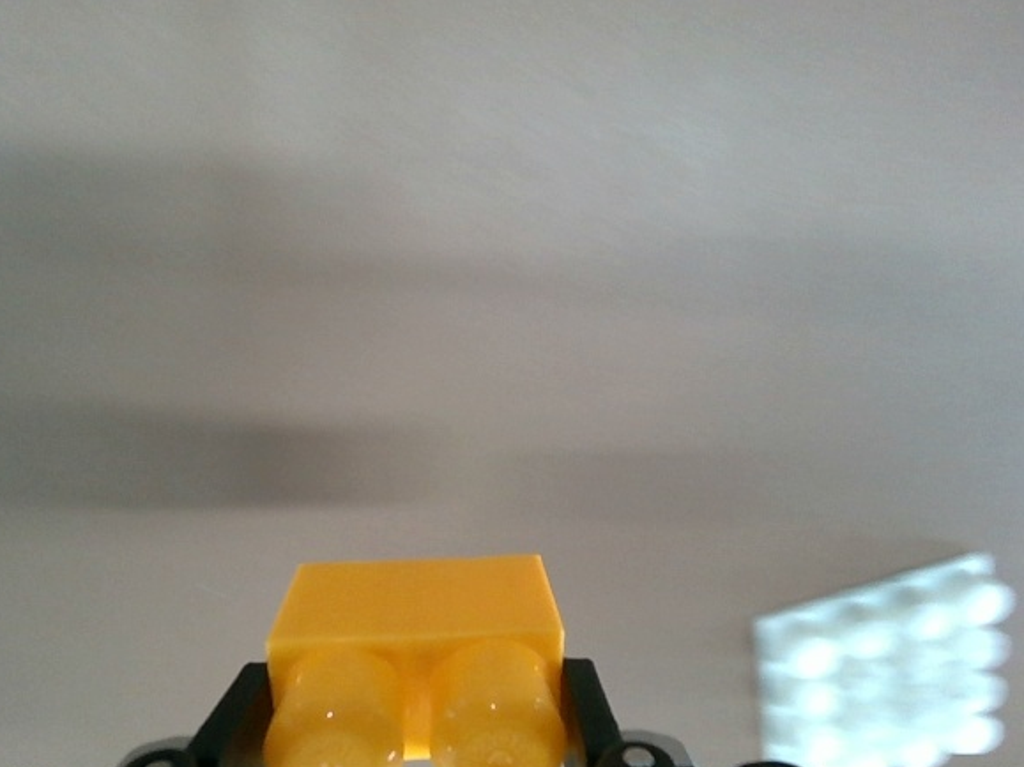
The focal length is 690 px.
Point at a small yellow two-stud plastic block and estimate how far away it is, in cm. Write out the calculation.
Pixel: (400, 660)
Edge pixels: (272, 690), (560, 678)
Apparent span = √((560 - 272)² + (690 - 678)²) = 288 px
True span ≈ 6.1 cm
Distance from the camera = focal length × true span / apparent span = 690 × 6.1 / 288 = 14.6 cm
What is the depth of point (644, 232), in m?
0.282
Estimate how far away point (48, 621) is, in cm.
30.6
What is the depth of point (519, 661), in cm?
13.9
